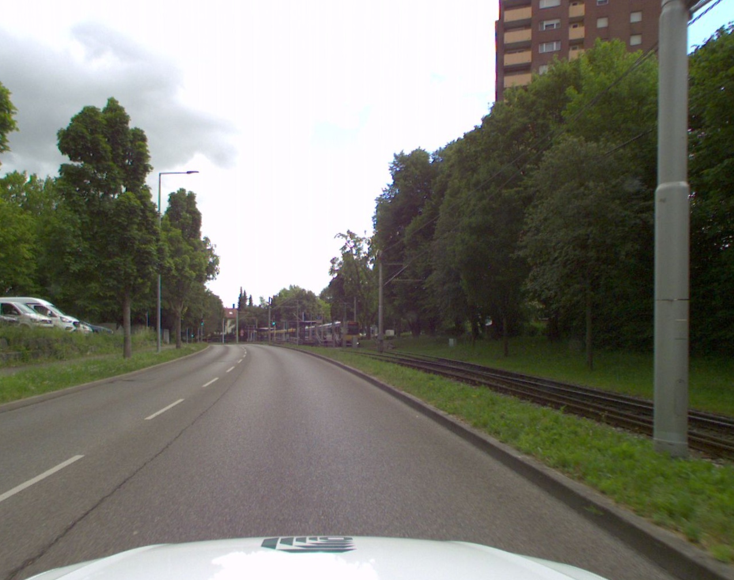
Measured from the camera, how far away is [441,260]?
42.8m

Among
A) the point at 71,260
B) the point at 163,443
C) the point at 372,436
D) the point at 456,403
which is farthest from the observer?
the point at 71,260

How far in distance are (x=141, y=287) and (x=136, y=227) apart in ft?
8.79

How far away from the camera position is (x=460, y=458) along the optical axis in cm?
643

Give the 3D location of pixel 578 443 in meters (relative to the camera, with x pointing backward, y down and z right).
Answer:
(-6.46, 1.70, 2.30)

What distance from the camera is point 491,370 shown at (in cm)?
2485

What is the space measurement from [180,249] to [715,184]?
2695 centimetres

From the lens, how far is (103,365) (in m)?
18.7

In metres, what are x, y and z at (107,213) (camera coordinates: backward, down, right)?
(-21.78, -3.07, -10.63)

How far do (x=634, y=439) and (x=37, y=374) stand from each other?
13.9m

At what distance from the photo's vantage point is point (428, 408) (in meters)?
9.83

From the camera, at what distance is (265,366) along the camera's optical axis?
77.6 ft

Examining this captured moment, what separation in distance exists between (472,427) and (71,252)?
1938 centimetres

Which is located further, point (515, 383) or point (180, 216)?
point (180, 216)

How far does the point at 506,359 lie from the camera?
30938 mm

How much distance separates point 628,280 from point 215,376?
20.2 metres

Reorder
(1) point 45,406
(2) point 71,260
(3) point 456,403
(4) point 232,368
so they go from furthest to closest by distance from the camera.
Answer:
(4) point 232,368
(2) point 71,260
(1) point 45,406
(3) point 456,403

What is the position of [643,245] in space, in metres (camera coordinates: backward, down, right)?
(-26.33, -1.82, 11.85)

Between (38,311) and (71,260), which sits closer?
(71,260)

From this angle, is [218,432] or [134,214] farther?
[134,214]

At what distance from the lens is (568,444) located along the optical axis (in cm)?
619

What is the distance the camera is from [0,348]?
19604 millimetres

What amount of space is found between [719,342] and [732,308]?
7.52 feet
